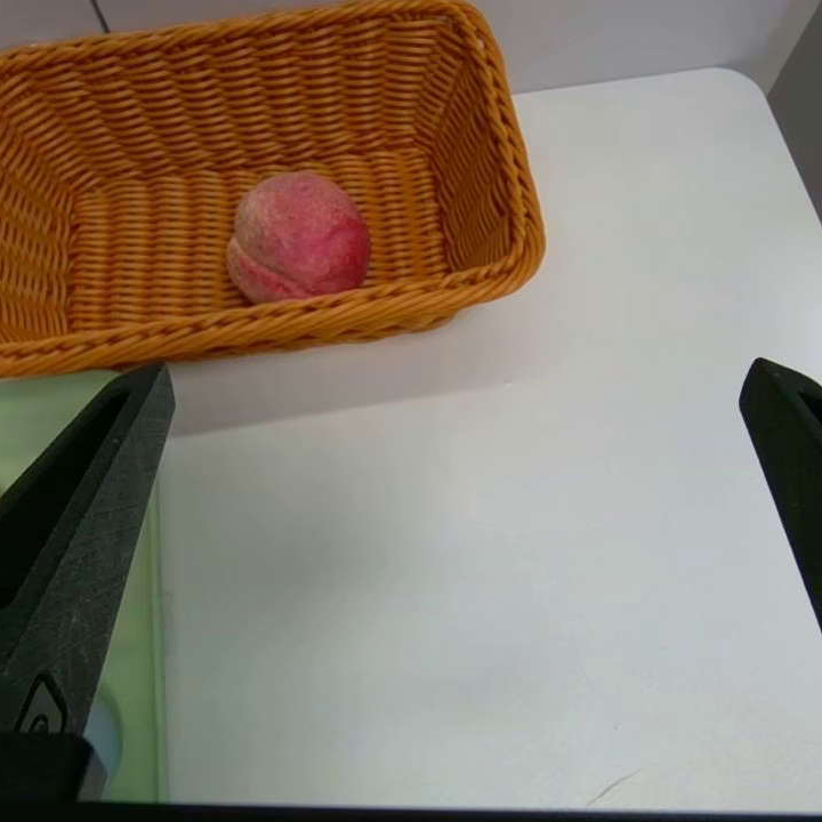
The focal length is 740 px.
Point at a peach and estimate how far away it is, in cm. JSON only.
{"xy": [300, 232], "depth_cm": 35.8}
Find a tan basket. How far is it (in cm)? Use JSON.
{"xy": [113, 133], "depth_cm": 43.7}
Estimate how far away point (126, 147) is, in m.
0.446
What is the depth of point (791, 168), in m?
0.467
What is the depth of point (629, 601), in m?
0.367
